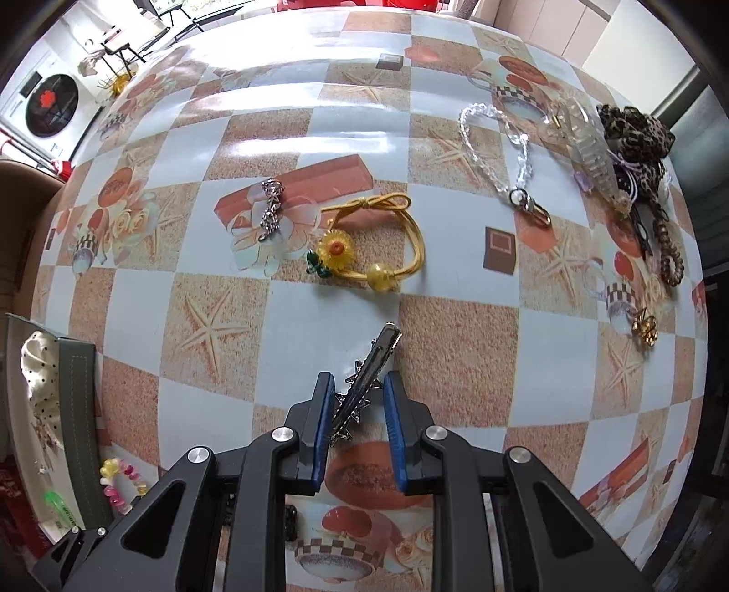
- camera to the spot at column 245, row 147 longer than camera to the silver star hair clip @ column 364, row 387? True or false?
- true
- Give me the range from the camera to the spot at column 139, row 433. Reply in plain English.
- Approximately 0.130 meters.
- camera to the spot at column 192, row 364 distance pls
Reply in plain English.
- It's about 0.135 meters away.
